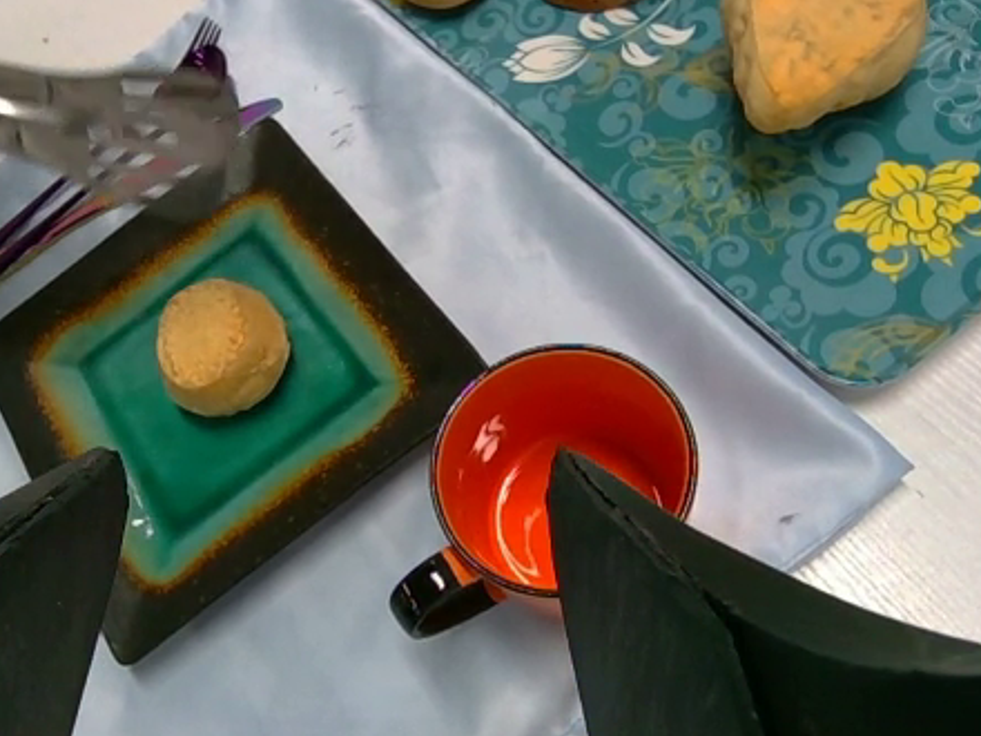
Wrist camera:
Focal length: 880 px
### Tell me the sideways distance I'd have to cover to line up with the square glazed teal plate at (226, 489). Reply in plain English.
Roughly 6 centimeters left for the square glazed teal plate at (226, 489).

### Tell me the sideways distance I'd have to cover to line up with the floral tray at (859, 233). Tell me briefly.
Roughly 22 centimeters right for the floral tray.

### Tell me the sideways distance I'd have to cover to line up with the bread at (826, 14). Tell me briefly.
Roughly 19 centimeters right for the bread at (826, 14).

### How far ahead of your fingertips is the bread at (826, 14), counting only the way the gripper faces? Tell me briefly.
26 centimeters or so.

### what is distance of the square glazed teal plate at (226, 489) to the camera
Tell me briefly.
Around 41 centimeters.

### distance camera the floral tray
Tell me briefly.
Estimated at 37 centimeters.

